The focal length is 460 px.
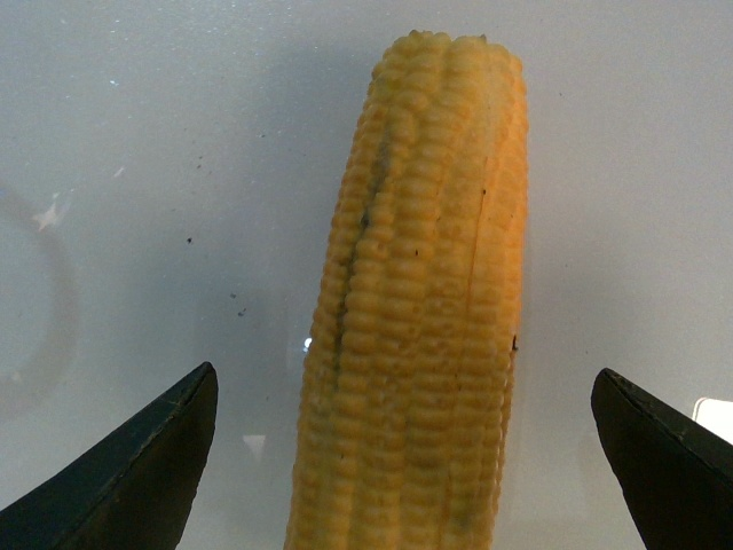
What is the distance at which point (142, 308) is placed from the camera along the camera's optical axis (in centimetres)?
14.0

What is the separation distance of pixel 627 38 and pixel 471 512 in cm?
14.3

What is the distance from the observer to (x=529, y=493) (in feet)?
0.449

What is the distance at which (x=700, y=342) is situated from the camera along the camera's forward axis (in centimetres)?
13.9

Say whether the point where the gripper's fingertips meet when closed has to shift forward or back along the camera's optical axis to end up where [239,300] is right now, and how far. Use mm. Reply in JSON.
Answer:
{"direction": "forward", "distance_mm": 40}

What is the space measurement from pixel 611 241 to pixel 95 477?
14.1cm

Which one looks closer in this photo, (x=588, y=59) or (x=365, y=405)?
(x=365, y=405)

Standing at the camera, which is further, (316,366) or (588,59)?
(588,59)

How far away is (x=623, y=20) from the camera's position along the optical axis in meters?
0.139

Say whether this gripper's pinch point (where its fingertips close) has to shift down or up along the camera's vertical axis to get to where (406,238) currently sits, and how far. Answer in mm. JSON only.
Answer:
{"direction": "up", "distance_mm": 31}

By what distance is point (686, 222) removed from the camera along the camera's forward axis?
0.139 meters

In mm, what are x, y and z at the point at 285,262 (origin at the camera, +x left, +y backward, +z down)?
(25, -140, -5)

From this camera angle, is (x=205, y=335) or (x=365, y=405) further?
(x=205, y=335)

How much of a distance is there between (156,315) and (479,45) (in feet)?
0.382

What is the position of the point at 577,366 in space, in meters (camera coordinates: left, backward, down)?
(-0.064, -0.139, 0.026)

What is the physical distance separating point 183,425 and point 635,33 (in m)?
0.165

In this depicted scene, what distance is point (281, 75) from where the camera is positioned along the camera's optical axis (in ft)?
0.457

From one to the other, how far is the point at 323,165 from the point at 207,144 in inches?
1.42

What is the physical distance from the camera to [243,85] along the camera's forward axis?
139 mm

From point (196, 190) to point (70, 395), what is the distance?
74 mm

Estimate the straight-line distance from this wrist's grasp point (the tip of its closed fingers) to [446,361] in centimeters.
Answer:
1.5

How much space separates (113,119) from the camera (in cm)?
13.9

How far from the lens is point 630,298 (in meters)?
0.139

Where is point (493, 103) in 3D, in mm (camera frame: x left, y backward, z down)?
(-26, -95, -37)

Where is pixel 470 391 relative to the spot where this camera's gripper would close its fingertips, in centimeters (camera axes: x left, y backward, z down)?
(-1.2, 1.1, -0.1)
